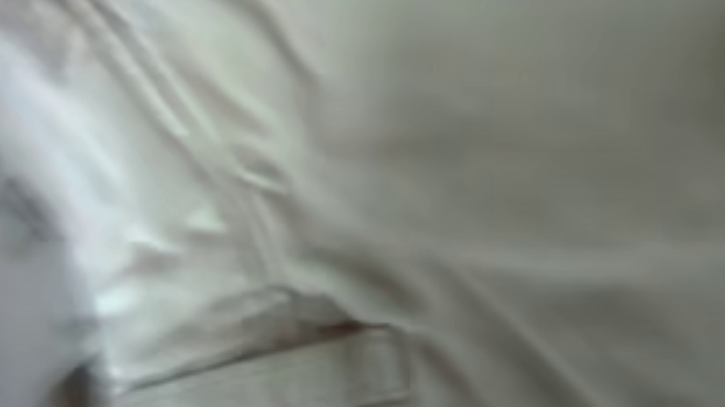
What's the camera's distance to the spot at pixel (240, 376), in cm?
about 21.7 centimetres

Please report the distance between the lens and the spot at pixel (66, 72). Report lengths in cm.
about 20.6 centimetres

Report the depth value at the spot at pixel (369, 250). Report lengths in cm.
about 19.2 centimetres

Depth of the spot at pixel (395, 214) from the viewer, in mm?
about 186 millimetres

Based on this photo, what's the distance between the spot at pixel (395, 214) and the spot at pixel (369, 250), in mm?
about 12 millimetres

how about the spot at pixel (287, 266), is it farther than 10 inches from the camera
no

